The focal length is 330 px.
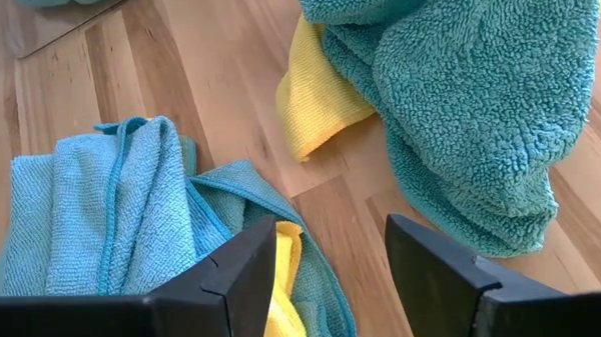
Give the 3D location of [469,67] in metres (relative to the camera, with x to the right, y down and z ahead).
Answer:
(0.085, -0.051, 0.162)

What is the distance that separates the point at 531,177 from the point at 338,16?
12.5 centimetres

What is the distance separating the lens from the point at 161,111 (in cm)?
27.0

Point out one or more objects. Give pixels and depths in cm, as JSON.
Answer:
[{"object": "teal towel", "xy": [479, 102], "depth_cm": 15.7}]

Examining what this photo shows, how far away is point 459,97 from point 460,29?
32 mm

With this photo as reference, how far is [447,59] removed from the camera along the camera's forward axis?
6.47 inches

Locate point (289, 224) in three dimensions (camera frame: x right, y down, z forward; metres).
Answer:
(-0.006, 0.033, 0.192)

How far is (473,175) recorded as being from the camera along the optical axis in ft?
0.500

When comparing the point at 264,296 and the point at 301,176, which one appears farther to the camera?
the point at 301,176

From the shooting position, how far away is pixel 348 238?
0.201 meters

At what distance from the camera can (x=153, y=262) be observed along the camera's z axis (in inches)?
6.27

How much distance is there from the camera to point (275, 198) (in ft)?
0.678

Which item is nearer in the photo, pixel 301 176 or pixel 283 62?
pixel 301 176

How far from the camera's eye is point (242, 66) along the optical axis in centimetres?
26.0

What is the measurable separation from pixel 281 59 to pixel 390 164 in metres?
0.118

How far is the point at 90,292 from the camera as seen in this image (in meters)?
0.162

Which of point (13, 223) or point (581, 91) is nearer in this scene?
point (581, 91)

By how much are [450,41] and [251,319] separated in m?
0.155
